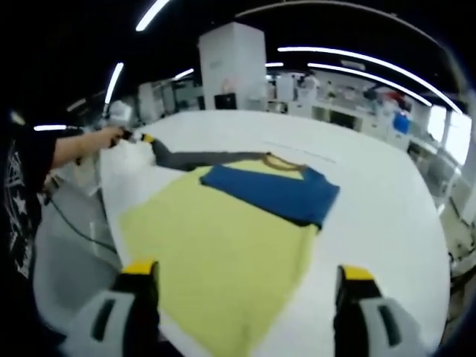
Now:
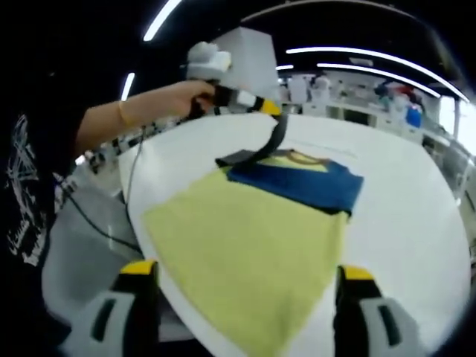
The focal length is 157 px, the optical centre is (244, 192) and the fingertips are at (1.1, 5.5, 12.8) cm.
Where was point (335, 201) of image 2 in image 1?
[307, 212]
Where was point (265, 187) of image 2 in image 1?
[237, 194]
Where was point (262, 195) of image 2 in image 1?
[234, 202]
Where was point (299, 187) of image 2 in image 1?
[271, 195]
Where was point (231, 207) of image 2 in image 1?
[202, 214]
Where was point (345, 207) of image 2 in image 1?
[316, 219]
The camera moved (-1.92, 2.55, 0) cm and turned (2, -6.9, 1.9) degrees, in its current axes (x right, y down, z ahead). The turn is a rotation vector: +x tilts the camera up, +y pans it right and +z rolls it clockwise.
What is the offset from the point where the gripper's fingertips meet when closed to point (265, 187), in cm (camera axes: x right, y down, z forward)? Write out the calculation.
Match in image 1: (237, 194)
Lens distortion: small
Without the rotation = (237, 194) rotated by (-2, 6.9, -1.9) degrees = (256, 199)
Parallax in y = 199 - 187 = 12 px
Pixels from centre = 199 - 192 = 7 px
Depth = (focal length * move down - pixels from centre * move ahead) / parallax = (157 * 2.55 - 7 * 0) / 12 = (400.35 - 0) / 12 = 400.35 / 12 = 33.4 cm
Right of the camera: about 4.7 cm
Down from the camera: about -0.9 cm
From the fingertips = (right, down, depth) - fingertips = (4.7, -0.9, 33.4) - (1.1, 5.5, 12.8) = (3.6, -6.4, 20.6) cm
If I closed now, would that point be between the fingertips? no
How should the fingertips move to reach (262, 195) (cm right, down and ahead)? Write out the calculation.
Match in image 1: (234, 202)
Lens distortion: small
Without the rotation = (234, 202) rotated by (-2, 6.9, -1.9) degrees = (253, 208)
Parallax in y = 208 - 195 = 13 px
Pixels from centre = 208 - 192 = 16 px
Depth = (focal length * move down - pixels from centre * move ahead) / parallax = (157 * 2.55 - 16 * 0) / 13 = (400.35 - 0) / 13 = 400.35 / 13 = 30.8 cm
Right of the camera: about 3.7 cm
Down from the camera: about 0.6 cm
From the fingertips = (right, down, depth) - fingertips = (3.7, 0.6, 30.8) - (1.1, 5.5, 12.8) = (2.6, -4.9, 18.0) cm
If I closed now, would that point be between the fingertips? no
